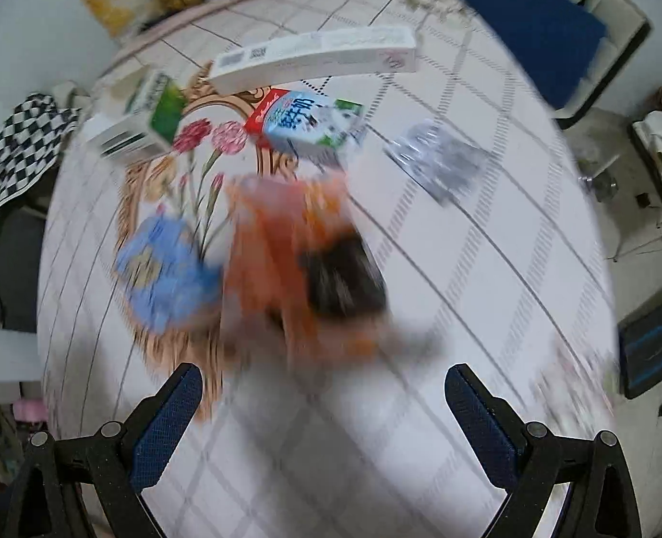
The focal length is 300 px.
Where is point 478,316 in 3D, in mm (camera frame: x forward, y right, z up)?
(184, 102, -32)

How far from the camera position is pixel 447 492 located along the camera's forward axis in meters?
0.159

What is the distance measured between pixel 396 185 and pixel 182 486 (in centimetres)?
31.9

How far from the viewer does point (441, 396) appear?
0.583 ft

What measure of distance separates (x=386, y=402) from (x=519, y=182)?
0.197m

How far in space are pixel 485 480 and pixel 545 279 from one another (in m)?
0.156

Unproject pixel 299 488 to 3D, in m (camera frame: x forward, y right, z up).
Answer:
(0.178, -0.022, -0.165)

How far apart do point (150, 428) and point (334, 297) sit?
4.56 inches

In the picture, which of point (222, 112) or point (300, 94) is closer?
point (300, 94)

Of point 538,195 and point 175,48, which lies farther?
point 175,48

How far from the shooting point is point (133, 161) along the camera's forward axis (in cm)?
26.8

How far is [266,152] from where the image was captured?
9.47 inches

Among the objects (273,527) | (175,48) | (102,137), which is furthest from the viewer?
(175,48)

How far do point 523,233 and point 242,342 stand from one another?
0.745ft

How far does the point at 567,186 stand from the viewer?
0.619ft

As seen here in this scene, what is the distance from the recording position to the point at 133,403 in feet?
0.708

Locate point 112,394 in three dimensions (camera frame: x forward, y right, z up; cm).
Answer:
(22.2, -22.3, -12.6)

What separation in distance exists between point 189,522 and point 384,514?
0.614 feet

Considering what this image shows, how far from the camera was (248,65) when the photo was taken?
236mm

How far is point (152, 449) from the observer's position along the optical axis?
0.201 ft

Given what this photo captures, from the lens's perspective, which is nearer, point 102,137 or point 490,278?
point 490,278

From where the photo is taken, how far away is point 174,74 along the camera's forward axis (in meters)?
0.306

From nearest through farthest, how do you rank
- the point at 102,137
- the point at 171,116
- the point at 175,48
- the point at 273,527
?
1. the point at 273,527
2. the point at 102,137
3. the point at 171,116
4. the point at 175,48
